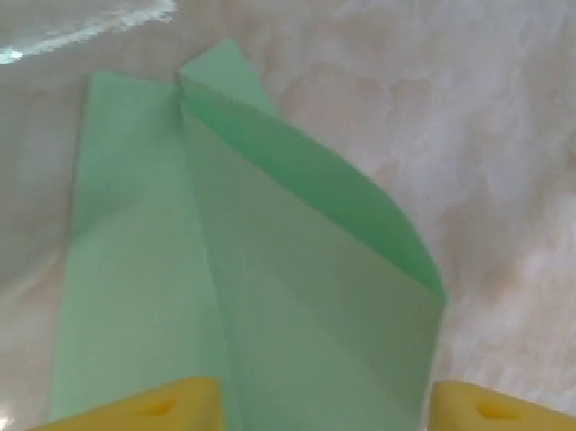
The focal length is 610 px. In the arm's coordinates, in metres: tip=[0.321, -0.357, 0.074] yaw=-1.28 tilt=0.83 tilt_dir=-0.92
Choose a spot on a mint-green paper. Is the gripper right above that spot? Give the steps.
Mint-green paper: at (237, 258)
Where the gripper would land: (145, 310)
Gap right in the picture ≈ 0.013 m
Gap up in the picture ≈ 0.013 m
Picture right, in the arm's axes = (cos(yaw), sin(yaw)) = (cos(-1.28), sin(-1.28)) = (0.287, -0.958)
Picture up, in the arm's axes = (-sin(yaw), cos(yaw)) = (0.958, 0.287)
Move = gap right * picture right + gap up * picture up = 0.013 * (0.287, -0.958) + 0.013 * (0.958, 0.287) = (0.016, -0.009) m
New position = tip + move = (0.321, -0.357) + (0.016, -0.009) = (0.337, -0.366) m
Length of the move = sqrt(0.016^2 + (-0.009)^2) = 0.018 m
Lined up (within 0.02 m)? 0.018 < 0.02, so yes
